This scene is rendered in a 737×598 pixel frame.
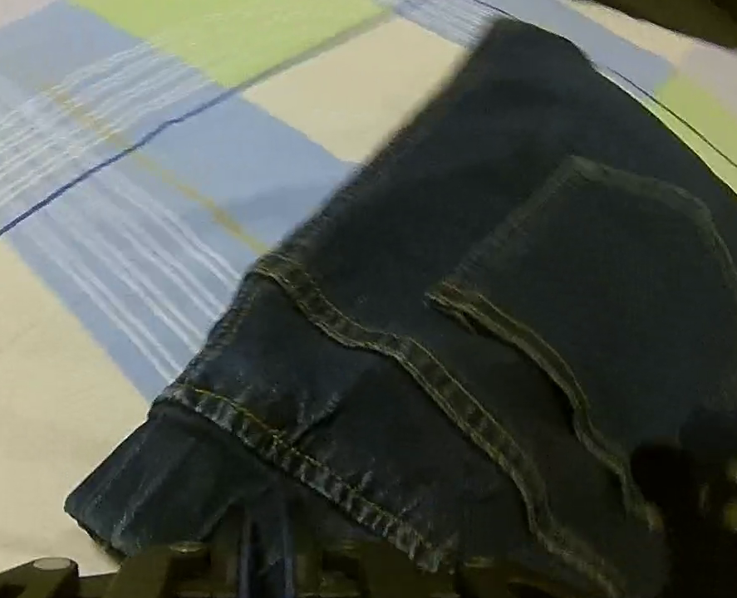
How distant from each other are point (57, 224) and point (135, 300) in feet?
0.19

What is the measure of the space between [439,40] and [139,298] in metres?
0.26

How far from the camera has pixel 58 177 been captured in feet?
0.88

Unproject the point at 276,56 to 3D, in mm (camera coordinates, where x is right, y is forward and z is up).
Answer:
(-49, 345, 143)

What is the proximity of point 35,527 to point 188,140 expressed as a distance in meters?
0.19

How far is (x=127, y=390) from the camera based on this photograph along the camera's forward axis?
0.701ft

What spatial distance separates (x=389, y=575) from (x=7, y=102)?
323 millimetres

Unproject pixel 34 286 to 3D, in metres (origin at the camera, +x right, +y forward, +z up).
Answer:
(-0.135, 0.232, 0.009)

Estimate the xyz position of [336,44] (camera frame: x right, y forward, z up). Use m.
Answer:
(-0.015, 0.361, 0.156)

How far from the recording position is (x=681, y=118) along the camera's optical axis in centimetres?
37.7

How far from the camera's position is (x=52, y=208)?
10.12 inches

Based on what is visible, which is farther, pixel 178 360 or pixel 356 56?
pixel 356 56

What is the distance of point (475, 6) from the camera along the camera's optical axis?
0.42m

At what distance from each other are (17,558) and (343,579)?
0.13 metres

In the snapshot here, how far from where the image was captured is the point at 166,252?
9.93 inches

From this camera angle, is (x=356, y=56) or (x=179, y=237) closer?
(x=179, y=237)

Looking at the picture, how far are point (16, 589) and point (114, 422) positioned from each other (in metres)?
0.13

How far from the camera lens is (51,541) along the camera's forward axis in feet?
0.58

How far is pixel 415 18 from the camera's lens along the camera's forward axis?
395mm

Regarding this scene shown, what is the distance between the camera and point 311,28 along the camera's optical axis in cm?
36.8
